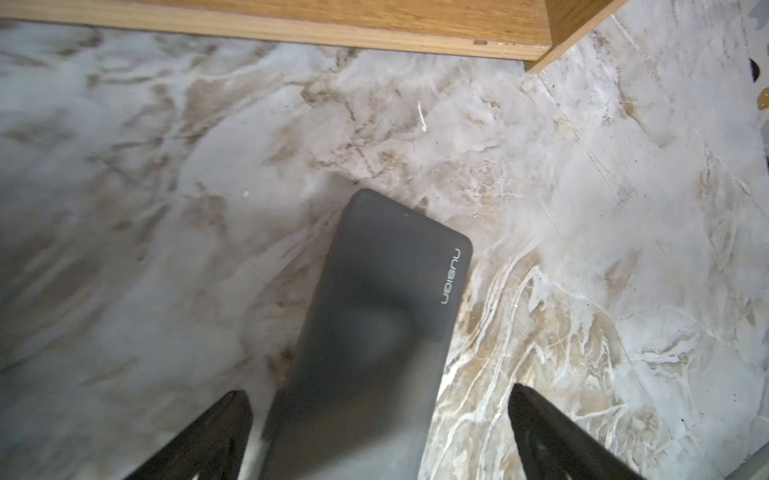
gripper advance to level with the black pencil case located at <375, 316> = 3.1 cm.
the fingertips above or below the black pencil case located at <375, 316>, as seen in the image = Below.
